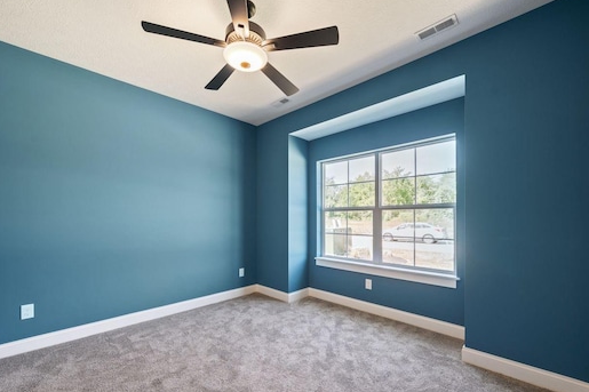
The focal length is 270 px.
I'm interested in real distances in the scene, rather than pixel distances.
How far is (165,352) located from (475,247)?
2.88 meters

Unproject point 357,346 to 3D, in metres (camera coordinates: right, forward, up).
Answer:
(0.59, 2.53, -1.45)

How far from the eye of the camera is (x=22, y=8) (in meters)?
2.06

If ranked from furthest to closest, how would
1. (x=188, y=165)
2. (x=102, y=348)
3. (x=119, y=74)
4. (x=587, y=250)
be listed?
(x=188, y=165), (x=119, y=74), (x=102, y=348), (x=587, y=250)

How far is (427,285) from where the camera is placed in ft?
9.94

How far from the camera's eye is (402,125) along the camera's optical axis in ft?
11.3

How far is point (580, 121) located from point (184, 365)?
3.47 meters

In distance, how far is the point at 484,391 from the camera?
1883mm

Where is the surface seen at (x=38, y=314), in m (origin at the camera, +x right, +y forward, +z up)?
(-2.40, 2.41, -1.12)

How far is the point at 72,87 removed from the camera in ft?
9.10

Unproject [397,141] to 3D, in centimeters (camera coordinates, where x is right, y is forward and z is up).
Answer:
(127, 347, 67)

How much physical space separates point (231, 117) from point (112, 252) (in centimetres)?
248

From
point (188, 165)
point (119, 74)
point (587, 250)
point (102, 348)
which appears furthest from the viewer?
point (188, 165)

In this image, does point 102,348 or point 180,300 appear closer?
point 102,348

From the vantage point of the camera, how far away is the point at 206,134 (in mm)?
3894

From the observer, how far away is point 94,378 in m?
1.94

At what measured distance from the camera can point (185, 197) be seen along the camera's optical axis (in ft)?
11.8

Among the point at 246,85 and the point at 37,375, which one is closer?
the point at 37,375

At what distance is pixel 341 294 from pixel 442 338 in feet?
4.47

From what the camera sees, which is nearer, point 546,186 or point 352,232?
point 546,186

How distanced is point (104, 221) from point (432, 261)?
12.1 ft

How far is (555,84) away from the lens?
2.07 m

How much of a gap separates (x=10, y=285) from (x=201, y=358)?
1.82 meters
